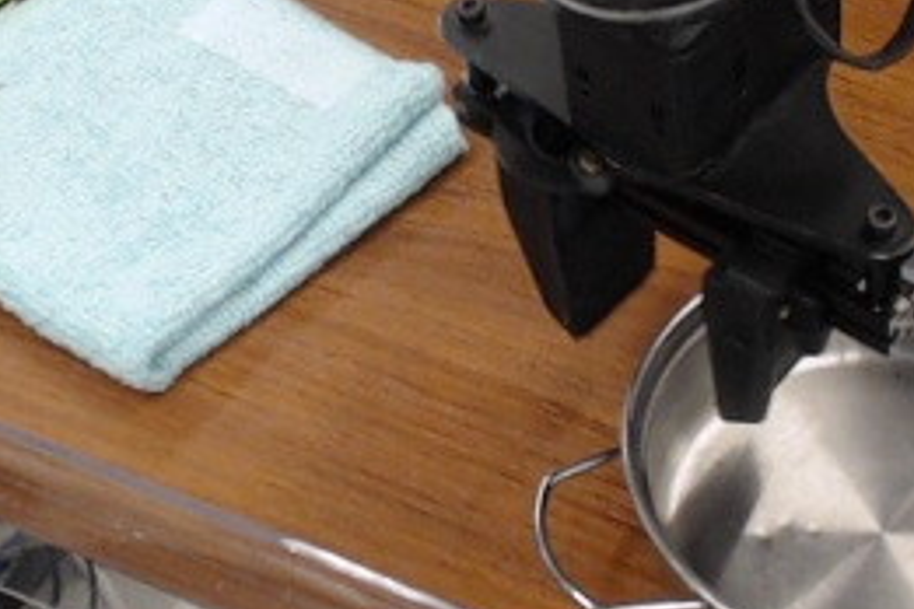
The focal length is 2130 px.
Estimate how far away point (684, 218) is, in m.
0.382
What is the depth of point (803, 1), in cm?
36.1
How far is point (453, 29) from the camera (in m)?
0.391
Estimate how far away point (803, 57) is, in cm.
37.0
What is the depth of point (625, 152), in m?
0.366
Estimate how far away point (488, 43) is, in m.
0.388
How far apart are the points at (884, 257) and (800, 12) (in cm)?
4.5
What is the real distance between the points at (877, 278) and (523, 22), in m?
0.082
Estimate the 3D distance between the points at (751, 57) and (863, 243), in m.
0.036
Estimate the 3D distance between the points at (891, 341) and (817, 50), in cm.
5.2
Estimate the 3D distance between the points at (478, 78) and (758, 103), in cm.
6.3
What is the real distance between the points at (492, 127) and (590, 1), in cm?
8.3
